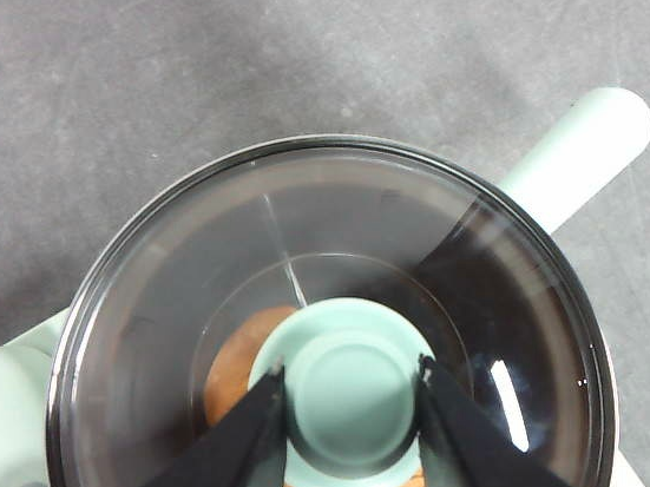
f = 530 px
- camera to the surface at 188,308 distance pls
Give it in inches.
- 6.8in
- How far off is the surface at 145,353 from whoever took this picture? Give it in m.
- 0.166m
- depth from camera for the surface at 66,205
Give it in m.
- 0.316m
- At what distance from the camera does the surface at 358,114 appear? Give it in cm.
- 33.2cm
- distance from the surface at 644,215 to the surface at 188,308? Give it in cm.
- 28.3cm
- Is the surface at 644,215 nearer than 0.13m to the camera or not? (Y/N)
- N
